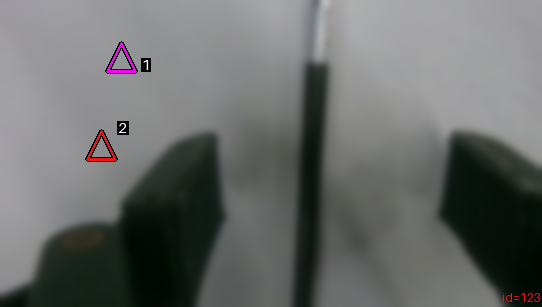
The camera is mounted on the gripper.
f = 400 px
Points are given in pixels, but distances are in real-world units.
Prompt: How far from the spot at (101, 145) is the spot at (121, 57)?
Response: 0.025 m

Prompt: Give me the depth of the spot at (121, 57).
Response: 0.111 m

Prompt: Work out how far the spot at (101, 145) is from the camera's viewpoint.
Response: 0.116 m

